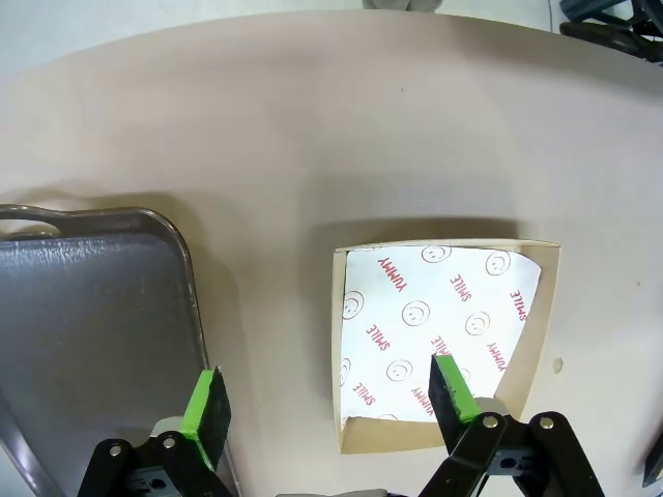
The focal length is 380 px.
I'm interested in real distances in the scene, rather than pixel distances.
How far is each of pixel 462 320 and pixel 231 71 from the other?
0.20 metres

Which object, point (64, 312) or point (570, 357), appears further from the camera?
point (570, 357)

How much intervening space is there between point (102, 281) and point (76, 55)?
0.15 m

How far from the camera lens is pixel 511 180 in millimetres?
205

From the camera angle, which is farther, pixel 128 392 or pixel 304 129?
pixel 128 392

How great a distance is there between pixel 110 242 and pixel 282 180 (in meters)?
0.12

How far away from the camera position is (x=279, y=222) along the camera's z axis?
210mm

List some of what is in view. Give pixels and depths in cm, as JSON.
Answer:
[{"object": "empty paper-lined box", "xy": [440, 331], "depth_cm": 23.1}]

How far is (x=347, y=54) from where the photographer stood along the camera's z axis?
7.27 inches

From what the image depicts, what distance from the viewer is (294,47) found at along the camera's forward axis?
183mm

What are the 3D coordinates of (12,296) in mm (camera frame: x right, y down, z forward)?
(-250, 34, 218)

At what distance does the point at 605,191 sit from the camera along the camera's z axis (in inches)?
8.13

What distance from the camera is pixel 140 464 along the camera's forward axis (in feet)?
0.25

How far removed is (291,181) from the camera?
8.02 inches

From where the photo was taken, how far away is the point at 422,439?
0.772ft

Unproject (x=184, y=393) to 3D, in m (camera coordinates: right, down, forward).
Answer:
(-0.103, 0.100, 0.238)

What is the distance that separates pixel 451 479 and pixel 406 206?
15.6 cm
